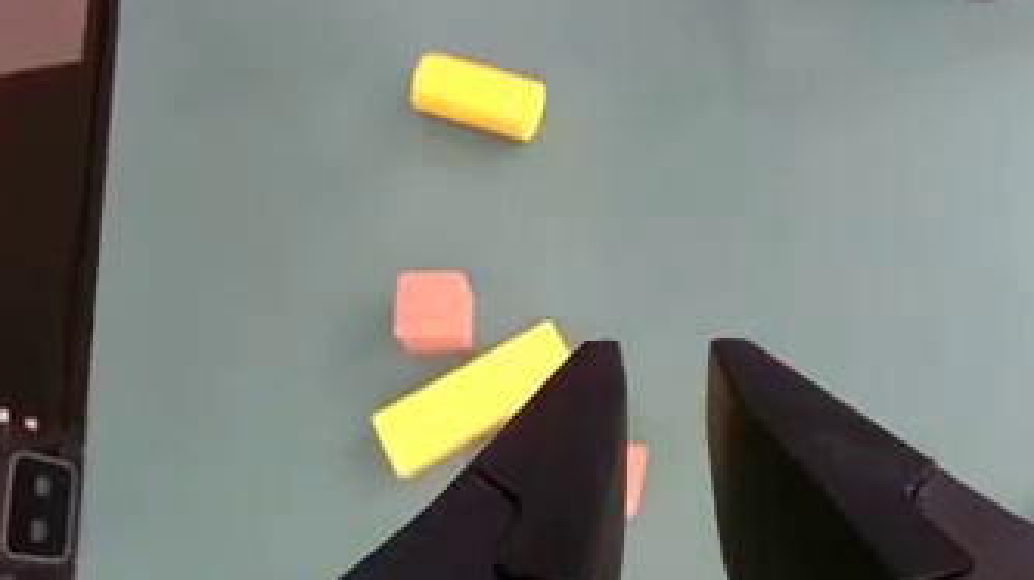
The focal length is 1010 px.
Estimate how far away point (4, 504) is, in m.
0.394
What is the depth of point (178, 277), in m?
0.486
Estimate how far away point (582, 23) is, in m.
0.531
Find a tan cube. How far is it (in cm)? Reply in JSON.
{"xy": [433, 311], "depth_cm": 44.6}
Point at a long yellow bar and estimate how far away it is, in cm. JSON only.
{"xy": [470, 398], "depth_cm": 43.9}
